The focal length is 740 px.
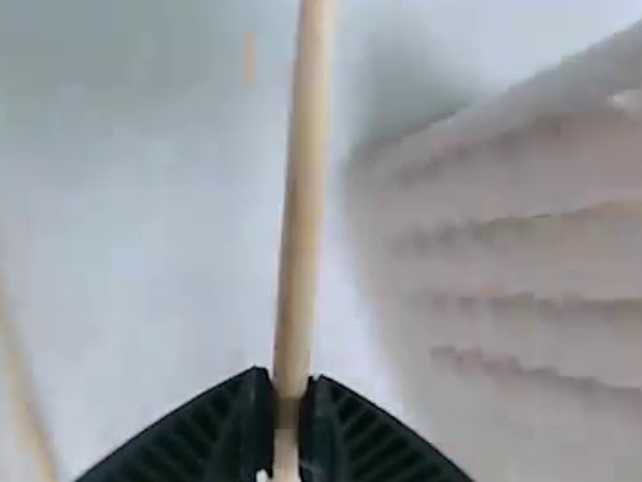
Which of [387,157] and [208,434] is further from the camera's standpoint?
[387,157]

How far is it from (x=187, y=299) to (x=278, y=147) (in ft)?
0.159

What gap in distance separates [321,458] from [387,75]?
12.6cm

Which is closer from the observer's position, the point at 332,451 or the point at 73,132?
the point at 332,451

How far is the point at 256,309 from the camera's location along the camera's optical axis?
206 millimetres

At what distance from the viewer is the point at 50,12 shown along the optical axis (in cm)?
18.8

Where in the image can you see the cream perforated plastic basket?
[594,304]

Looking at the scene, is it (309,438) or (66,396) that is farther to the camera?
(66,396)

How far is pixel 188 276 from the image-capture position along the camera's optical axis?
0.201m

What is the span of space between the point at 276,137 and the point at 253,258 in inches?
1.33

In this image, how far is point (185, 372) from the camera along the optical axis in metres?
0.202

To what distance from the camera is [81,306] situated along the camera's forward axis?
0.194m

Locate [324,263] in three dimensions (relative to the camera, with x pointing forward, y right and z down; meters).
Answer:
(0.211, 0.001, 0.006)

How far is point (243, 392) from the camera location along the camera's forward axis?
0.415ft

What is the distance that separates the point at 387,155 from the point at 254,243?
4.5cm

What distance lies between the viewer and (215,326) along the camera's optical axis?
0.667 feet

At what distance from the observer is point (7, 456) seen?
0.191 m

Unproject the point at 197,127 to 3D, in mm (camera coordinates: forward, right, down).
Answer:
(199, -33, -30)
